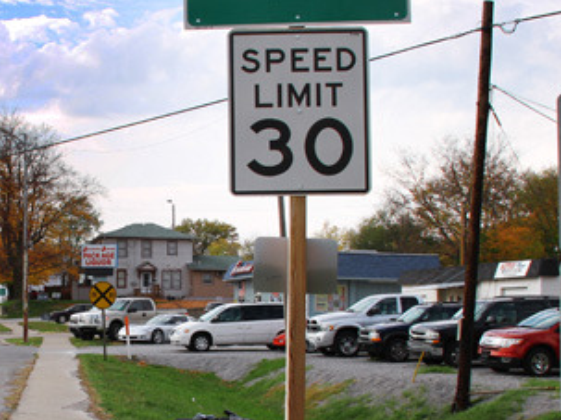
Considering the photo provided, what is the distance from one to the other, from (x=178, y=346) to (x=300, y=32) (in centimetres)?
3256

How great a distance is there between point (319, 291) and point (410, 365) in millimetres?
20454

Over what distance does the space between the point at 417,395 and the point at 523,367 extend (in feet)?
11.7

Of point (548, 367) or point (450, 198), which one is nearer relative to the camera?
point (548, 367)

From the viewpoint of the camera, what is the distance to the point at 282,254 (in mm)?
4936

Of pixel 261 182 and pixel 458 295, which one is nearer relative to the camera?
pixel 261 182

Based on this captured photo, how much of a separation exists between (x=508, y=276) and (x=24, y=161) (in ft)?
127

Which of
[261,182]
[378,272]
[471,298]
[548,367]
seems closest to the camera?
[261,182]

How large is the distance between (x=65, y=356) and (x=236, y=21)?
91.2 feet

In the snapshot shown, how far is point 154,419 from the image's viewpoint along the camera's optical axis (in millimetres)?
14009

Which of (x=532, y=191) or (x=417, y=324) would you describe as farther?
(x=532, y=191)

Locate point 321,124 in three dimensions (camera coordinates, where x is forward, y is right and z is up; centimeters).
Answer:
(483, 19, 43)

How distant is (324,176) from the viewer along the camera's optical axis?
476 centimetres

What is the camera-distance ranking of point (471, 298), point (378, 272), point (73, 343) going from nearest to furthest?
point (471, 298), point (73, 343), point (378, 272)

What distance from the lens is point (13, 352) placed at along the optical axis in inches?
1350

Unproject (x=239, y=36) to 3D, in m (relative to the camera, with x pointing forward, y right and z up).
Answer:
(4.83, -0.22, 0.89)

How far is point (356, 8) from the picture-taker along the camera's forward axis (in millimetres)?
5077

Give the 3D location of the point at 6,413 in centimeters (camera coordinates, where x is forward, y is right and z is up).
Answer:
(1399, -435, -326)

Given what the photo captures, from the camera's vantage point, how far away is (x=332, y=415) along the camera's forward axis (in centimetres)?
1948

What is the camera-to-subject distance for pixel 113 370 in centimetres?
2398

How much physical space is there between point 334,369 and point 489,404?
7.52 metres

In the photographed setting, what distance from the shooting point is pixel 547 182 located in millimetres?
72193

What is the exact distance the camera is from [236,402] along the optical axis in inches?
867
